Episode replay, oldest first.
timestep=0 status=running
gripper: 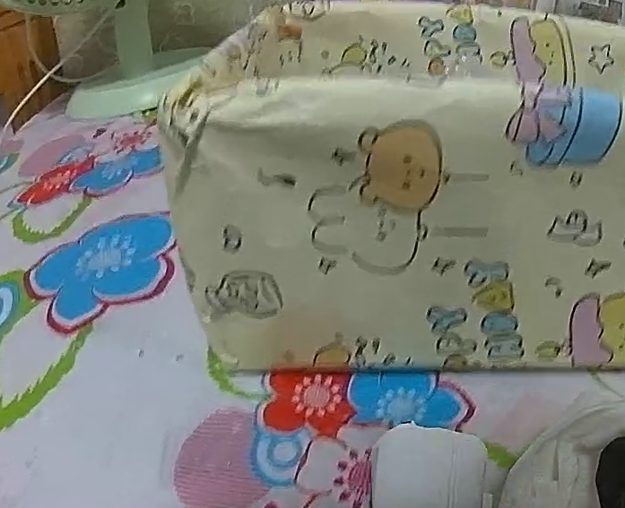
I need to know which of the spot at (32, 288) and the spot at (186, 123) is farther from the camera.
The spot at (32, 288)
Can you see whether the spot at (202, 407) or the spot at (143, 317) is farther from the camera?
The spot at (143, 317)
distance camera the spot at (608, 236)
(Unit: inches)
5.3 inches
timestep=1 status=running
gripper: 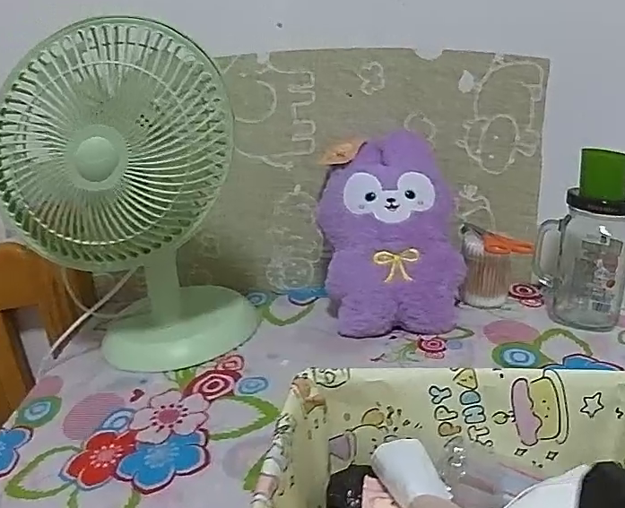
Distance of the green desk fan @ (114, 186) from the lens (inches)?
16.1 inches
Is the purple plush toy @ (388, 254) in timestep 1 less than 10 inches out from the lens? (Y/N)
N
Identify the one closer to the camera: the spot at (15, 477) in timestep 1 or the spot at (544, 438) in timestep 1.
The spot at (544, 438) in timestep 1
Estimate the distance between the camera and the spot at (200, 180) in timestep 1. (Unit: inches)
17.4 inches
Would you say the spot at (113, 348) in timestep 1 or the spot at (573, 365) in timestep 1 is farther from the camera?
The spot at (113, 348) in timestep 1
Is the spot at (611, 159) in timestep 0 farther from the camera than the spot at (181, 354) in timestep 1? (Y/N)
N
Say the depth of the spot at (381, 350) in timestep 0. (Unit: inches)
6.6 inches
